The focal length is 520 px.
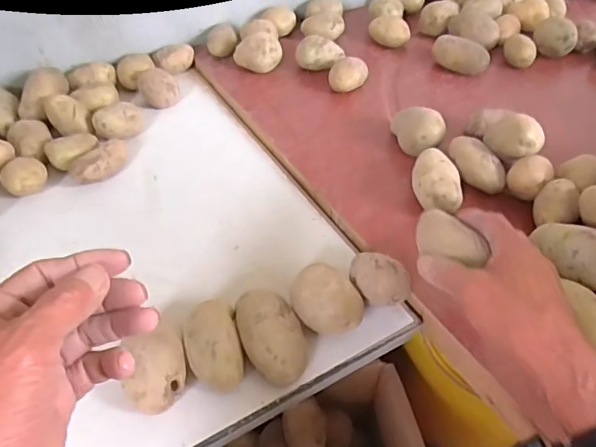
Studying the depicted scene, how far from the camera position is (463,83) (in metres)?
0.791

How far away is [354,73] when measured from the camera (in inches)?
28.94

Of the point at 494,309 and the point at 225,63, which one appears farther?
the point at 225,63

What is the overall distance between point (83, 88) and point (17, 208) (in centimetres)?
20.9

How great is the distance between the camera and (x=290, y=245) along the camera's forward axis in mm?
578

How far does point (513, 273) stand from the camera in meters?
0.363

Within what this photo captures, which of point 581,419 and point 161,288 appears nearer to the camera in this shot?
point 581,419

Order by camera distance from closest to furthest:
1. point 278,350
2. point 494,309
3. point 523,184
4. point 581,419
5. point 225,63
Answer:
point 581,419 < point 494,309 < point 278,350 < point 523,184 < point 225,63

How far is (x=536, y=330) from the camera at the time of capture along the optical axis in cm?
33.6

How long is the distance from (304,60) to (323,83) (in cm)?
4.5

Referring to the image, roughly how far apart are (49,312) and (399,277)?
0.329m

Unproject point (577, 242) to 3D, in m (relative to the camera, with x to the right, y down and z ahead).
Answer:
(0.266, 0.018, 0.494)

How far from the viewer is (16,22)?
0.697 m

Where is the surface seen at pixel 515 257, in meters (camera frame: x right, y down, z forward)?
(0.159, 0.025, 0.380)

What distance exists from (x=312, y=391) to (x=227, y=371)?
81 millimetres

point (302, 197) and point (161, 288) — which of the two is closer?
point (161, 288)

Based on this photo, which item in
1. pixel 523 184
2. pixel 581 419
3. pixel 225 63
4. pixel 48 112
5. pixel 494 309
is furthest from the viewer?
pixel 225 63

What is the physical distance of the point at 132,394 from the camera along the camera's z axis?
422mm

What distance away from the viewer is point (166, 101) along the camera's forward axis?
733mm

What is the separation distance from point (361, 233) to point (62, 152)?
0.378 m

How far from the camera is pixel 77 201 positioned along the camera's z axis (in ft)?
2.031

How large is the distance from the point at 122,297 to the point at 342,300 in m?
0.224

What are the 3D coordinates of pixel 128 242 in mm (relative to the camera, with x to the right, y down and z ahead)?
(-187, 21, 569)
